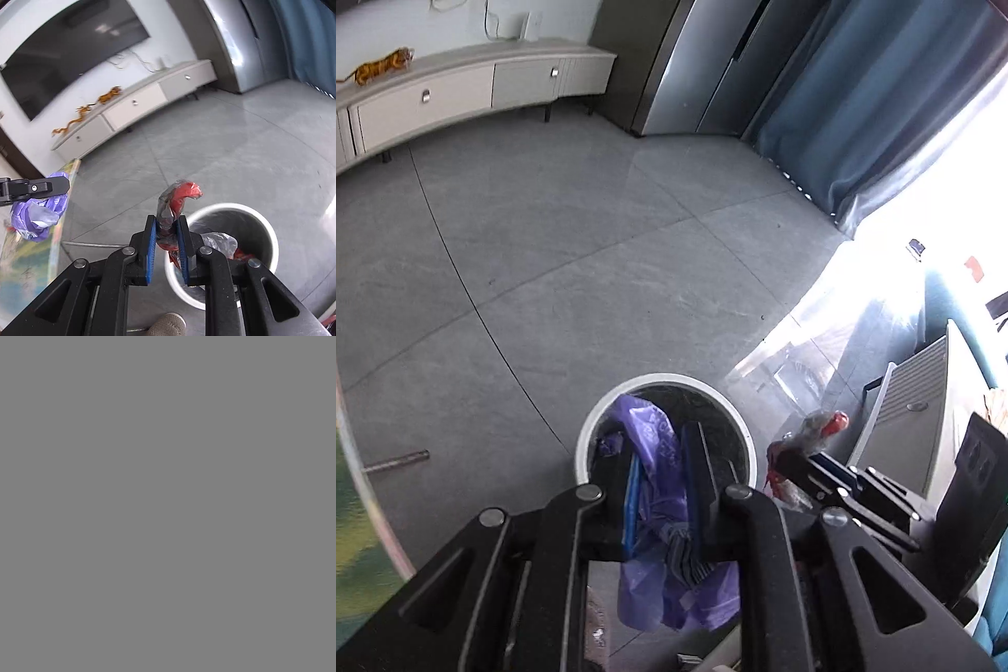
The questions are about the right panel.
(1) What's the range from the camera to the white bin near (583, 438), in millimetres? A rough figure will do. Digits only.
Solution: 353
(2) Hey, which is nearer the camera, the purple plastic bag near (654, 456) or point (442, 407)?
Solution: purple plastic bag near (654, 456)
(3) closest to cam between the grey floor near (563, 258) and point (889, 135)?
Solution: grey floor near (563, 258)
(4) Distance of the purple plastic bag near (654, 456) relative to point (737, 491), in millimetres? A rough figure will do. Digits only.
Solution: 37
